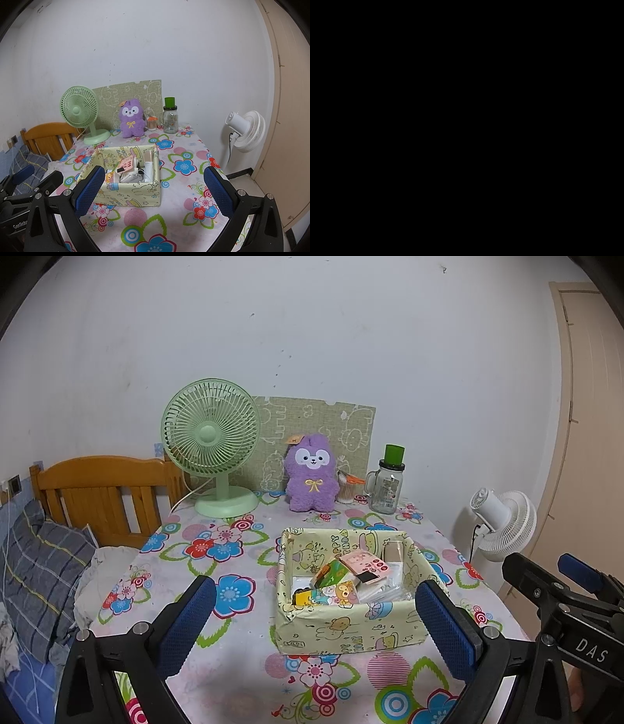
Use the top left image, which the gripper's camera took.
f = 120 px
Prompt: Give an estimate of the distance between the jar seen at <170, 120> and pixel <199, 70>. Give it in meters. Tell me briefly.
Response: Between the jar seen at <170, 120> and pixel <199, 70>, the distance is 0.371 meters.

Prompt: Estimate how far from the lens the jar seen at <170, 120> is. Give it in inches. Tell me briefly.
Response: The jar seen at <170, 120> appears at a camera distance of 23.4 inches.

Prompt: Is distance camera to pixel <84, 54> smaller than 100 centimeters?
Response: Yes

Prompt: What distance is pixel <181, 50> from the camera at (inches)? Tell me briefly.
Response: Pixel <181, 50> has a depth from the camera of 22.2 inches.

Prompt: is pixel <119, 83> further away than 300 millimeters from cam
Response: Yes

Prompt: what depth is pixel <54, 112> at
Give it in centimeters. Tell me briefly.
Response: The distance from the camera to pixel <54, 112> is 66.6 centimeters.

